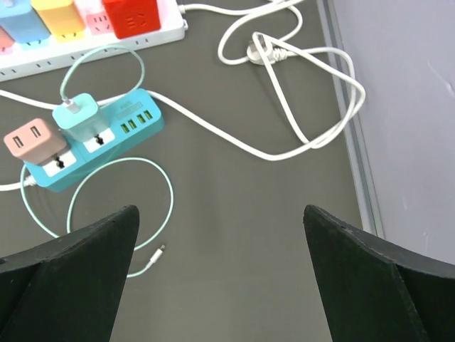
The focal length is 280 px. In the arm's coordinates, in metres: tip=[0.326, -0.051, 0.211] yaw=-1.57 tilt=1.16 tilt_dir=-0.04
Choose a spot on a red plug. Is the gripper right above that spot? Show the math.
Red plug: at (135, 16)
Where the gripper would land: (206, 236)
Gap right in the image ≈ -0.093 m
Gap up in the image ≈ 0.250 m
Image right, in the arm's axes = (cos(yaw), sin(yaw)) = (cos(-1.57), sin(-1.57)) = (0.001, -1.000)
Image up, in the arm's axes = (-sin(yaw), cos(yaw)) = (1.000, 0.001)
Move = gap right × image right + gap up × image up = -0.093 × (0.001, -1.000) + 0.250 × (1.000, 0.001) = (0.250, 0.093) m
Goal = tip + move = (0.326, -0.051) + (0.250, 0.093) = (0.576, 0.042) m
Length of the move = √(0.250² + 0.093²) = 0.267 m
Lined up (within 0.02 m)? 0.267 ≥ 0.02, so no
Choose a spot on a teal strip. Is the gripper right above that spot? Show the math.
Teal strip: at (138, 120)
Where the gripper would land: (206, 236)
Gap right in the image ≈ -0.085 m
Gap up in the image ≈ 0.132 m
Image right, in the arm's axes = (cos(yaw), sin(yaw)) = (cos(-1.57), sin(-1.57)) = (0.001, -1.000)
Image up, in the arm's axes = (-sin(yaw), cos(yaw)) = (1.000, 0.001)
Move = gap right × image right + gap up × image up = -0.085 × (0.001, -1.000) + 0.132 × (1.000, 0.001) = (0.132, 0.085) m
Goal = tip + move = (0.326, -0.051) + (0.132, 0.085) = (0.458, 0.034) m
Length of the move = √(0.132² + 0.085²) = 0.157 m
Lined up (within 0.02 m)? 0.157 ≥ 0.02, so no
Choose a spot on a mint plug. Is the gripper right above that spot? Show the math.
Mint plug: at (79, 114)
Where the gripper would land: (206, 236)
Gap right in the image ≈ -0.134 m
Gap up in the image ≈ 0.114 m
Image right, in the arm's axes = (cos(yaw), sin(yaw)) = (cos(-1.57), sin(-1.57)) = (0.001, -1.000)
Image up, in the arm's axes = (-sin(yaw), cos(yaw)) = (1.000, 0.001)
Move = gap right × image right + gap up × image up = -0.134 × (0.001, -1.000) + 0.114 × (1.000, 0.001) = (0.114, 0.134) m
Goal = tip + move = (0.326, -0.051) + (0.114, 0.134) = (0.440, 0.083) m
Length of the move = √(0.114² + 0.134²) = 0.176 m
Lined up (within 0.02 m)? 0.176 ≥ 0.02, so no
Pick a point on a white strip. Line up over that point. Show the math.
White strip: at (85, 46)
Where the gripper would land: (206, 236)
Gap right in the image ≈ -0.159 m
Gap up in the image ≈ 0.229 m
Image right, in the arm's axes = (cos(yaw), sin(yaw)) = (cos(-1.57), sin(-1.57)) = (0.001, -1.000)
Image up, in the arm's axes = (-sin(yaw), cos(yaw)) = (1.000, 0.001)
Move = gap right × image right + gap up × image up = -0.159 × (0.001, -1.000) + 0.229 × (1.000, 0.001) = (0.229, 0.159) m
Goal = tip + move = (0.326, -0.051) + (0.229, 0.159) = (0.555, 0.108) m
Length of the move = √(0.229² + 0.159²) = 0.279 m
Lined up to begin with (within 0.02 m)? 0.279 ≥ 0.02, so no
